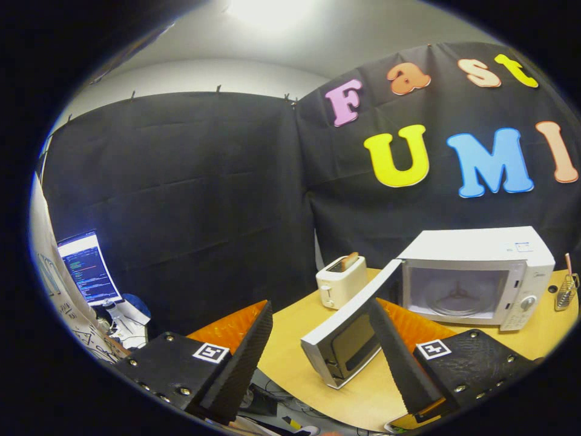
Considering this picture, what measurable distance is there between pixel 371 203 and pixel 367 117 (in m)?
0.545

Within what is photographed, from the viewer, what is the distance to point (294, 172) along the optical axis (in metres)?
1.217

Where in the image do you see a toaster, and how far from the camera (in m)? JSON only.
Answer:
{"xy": [340, 281], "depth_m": 0.602}

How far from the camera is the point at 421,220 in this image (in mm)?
757

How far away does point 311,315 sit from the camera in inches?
25.30

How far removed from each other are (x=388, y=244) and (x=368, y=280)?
0.257m

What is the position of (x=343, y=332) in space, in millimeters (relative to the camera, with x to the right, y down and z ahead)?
(75, 204, 251)

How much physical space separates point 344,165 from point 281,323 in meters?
0.944

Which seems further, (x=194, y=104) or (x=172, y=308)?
(x=194, y=104)

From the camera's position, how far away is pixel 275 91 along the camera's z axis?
4.581 ft

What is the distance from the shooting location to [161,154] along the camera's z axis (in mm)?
825

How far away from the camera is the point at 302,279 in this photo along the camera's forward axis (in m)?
1.178

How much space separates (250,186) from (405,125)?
879 mm

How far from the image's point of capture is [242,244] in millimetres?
1018

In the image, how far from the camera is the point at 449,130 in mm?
554

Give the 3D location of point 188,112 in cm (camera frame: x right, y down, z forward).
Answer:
(-62.6, -69.8, 88.7)

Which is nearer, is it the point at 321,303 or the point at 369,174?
the point at 321,303

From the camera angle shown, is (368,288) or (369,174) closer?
(368,288)

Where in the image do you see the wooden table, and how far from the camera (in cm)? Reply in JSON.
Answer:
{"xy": [291, 351], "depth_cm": 45.8}

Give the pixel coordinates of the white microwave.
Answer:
(475, 272)
